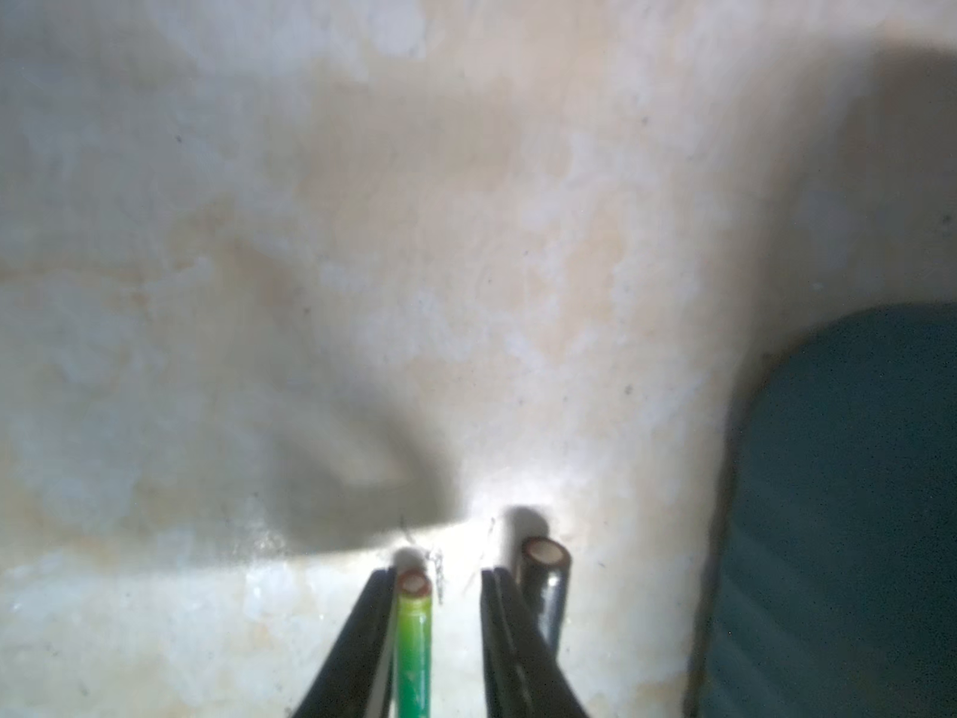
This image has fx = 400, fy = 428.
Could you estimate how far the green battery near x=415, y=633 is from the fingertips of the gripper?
Approx. 2cm
